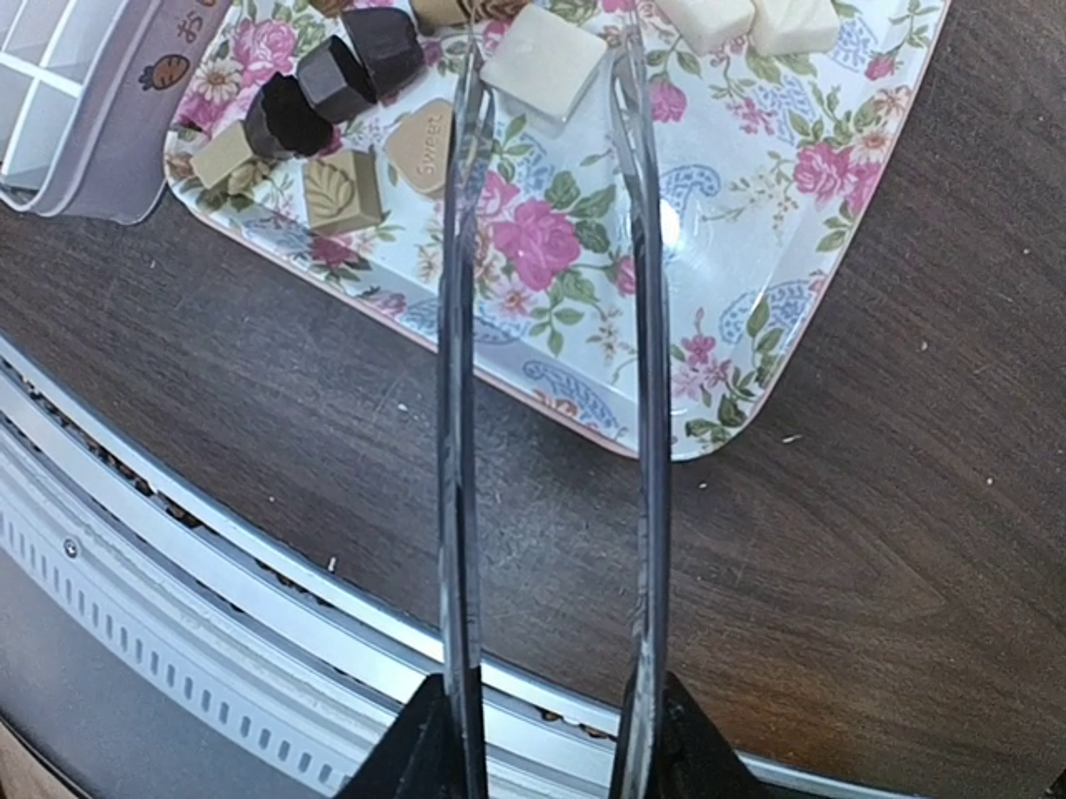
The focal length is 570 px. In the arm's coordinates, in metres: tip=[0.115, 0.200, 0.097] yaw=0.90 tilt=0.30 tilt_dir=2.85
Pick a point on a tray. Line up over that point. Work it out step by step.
Tray: pixel (750, 200)
Spot straight below the gripper: (581, 524)
Gap right in the image ≈ 0.052 m
Gap up in the image ≈ 0.101 m
Image right, in the arm's axes = (cos(yaw), sin(yaw)) = (cos(0.90), sin(0.90)) = (0.622, 0.783)
Image up, in the arm's axes = (-sin(yaw), cos(yaw)) = (-0.783, 0.622)
Move = gap right × image right + gap up × image up = 0.052 × (0.622, 0.783) + 0.101 × (-0.783, 0.622) = (-0.047, 0.104) m
Target = tip + move = (0.115, 0.200) + (-0.047, 0.104) = (0.068, 0.304) m
Distance to move = √((-0.047)² + 0.104²) = 0.114 m
Lined up before the move (within 0.02 m)? 0.114 ≥ 0.02, so no
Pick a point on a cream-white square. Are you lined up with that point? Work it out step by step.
Cream-white square: pixel (547, 64)
Spot straight below the gripper: (581, 524)
Gap right in the image ≈ -0.005 m
Gap up in the image ≈ 0.139 m
Image right, in the arm's axes = (cos(yaw), sin(yaw)) = (cos(0.90), sin(0.90)) = (0.622, 0.783)
Image up, in the arm's axes = (-sin(yaw), cos(yaw)) = (-0.783, 0.622)
Move = gap right × image right + gap up × image up = -0.005 × (0.622, 0.783) + 0.139 × (-0.783, 0.622) = (-0.112, 0.083) m
Target = tip + move = (0.115, 0.200) + (-0.112, 0.083) = (0.003, 0.283) m
Distance to move = √((-0.112)² + 0.083²) = 0.139 m
Lined up (within 0.02 m)? 0.139 ≥ 0.02, so no
